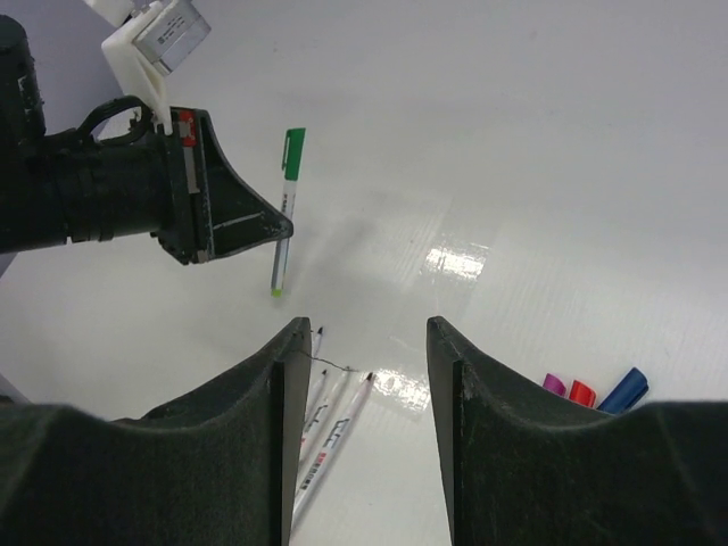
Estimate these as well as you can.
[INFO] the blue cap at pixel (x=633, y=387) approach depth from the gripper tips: 0.037 metres
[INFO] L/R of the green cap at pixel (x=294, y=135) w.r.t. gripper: left
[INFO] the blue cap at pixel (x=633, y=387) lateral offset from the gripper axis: 0.162 metres right
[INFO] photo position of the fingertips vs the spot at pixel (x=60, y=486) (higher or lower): higher
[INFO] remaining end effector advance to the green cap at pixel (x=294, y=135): 0.220 metres
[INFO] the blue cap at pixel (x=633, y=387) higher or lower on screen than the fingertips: lower
